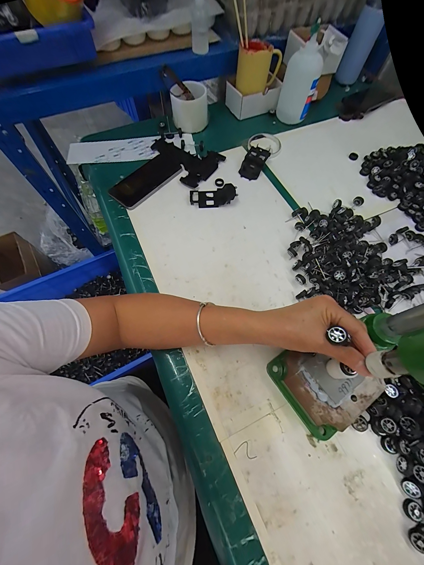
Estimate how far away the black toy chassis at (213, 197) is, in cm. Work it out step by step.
Edges: (189, 202), (236, 192)
True span: about 10.0 cm
Span in pixels = sqrt((236 - 189)^2 + (202 - 192)^2) = 48 px
Focal length: about 220 px
Distance = focal length * true span / span in pixels = 220 * 10.0 / 48 = 45.8 cm
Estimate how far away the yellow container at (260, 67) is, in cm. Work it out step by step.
Edges: (258, 39), (258, 93)
True span: about 13.4 cm
Span in pixels = 93 - 39 = 54 px
Distance = focal length * true span / span in pixels = 220 * 13.4 / 54 = 54.6 cm
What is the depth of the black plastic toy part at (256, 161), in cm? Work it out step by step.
Edges: (261, 147), (246, 179)
True span: about 8.0 cm
Span in pixels = sqrt((261 - 246)^2 + (179 - 147)^2) = 35 px
Distance = focal length * true span / span in pixels = 220 * 8.0 / 35 = 50.3 cm
